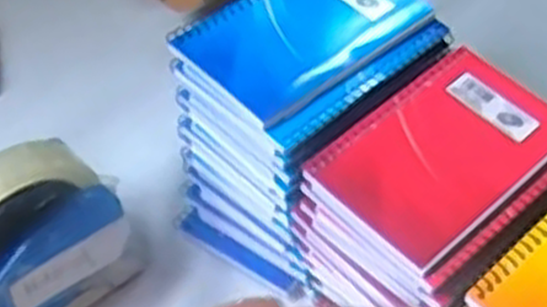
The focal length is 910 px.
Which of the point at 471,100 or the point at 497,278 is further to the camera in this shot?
the point at 471,100

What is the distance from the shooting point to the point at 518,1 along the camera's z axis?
0.704m

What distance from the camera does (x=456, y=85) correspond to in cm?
50.3

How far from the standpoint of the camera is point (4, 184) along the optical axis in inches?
17.80

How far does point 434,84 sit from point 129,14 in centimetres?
26.3

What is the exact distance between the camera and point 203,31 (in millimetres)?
506

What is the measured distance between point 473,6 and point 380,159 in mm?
275

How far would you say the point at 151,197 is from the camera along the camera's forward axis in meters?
0.578

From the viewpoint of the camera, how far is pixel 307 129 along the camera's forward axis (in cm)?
47.7

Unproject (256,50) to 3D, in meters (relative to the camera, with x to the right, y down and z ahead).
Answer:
(-0.009, -0.056, 0.499)

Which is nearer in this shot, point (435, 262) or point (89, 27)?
point (435, 262)

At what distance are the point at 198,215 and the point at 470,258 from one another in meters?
0.185

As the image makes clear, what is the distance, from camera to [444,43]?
0.521m

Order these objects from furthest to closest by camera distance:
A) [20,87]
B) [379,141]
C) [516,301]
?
[20,87]
[379,141]
[516,301]

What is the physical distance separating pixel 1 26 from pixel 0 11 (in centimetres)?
1.6

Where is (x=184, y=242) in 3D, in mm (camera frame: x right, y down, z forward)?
(-54, 54, 559)

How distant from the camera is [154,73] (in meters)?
0.633

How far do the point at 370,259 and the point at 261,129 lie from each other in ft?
0.282

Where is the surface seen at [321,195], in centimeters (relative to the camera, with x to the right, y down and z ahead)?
(2.4, 2.2, 46.9)

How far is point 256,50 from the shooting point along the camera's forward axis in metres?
0.499

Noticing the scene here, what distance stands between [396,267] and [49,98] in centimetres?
30.3

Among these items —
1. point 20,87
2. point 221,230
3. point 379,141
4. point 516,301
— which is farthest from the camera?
point 20,87

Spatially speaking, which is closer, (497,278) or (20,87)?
(497,278)
